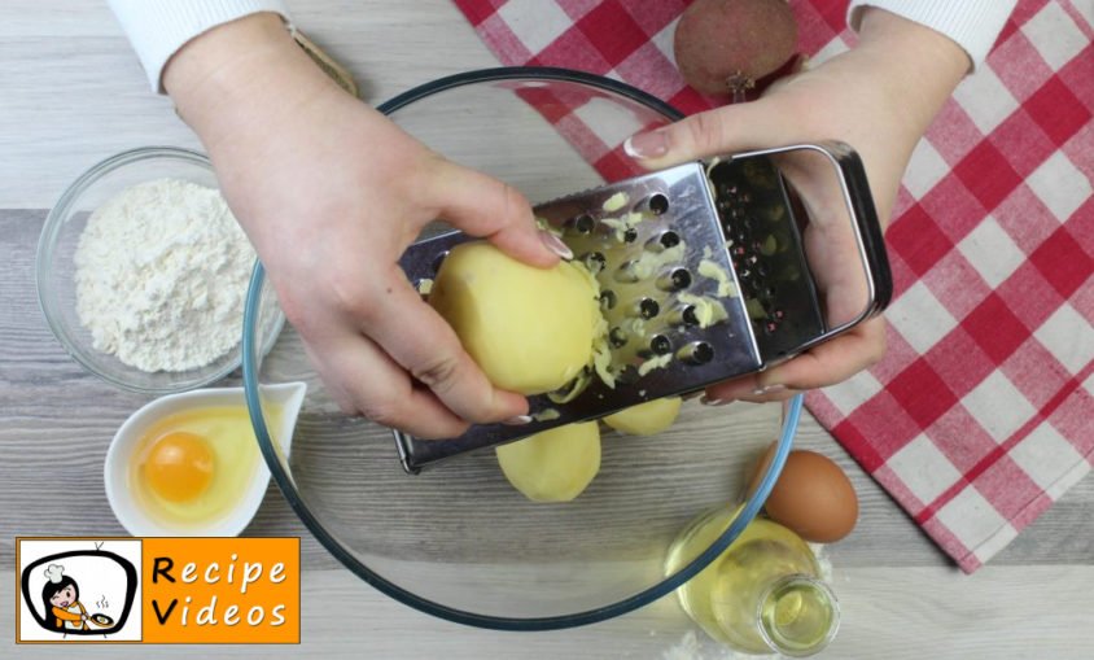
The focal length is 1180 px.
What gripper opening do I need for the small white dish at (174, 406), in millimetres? 76 mm
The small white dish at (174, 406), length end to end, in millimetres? 109 mm
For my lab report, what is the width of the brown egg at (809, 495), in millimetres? 38 mm
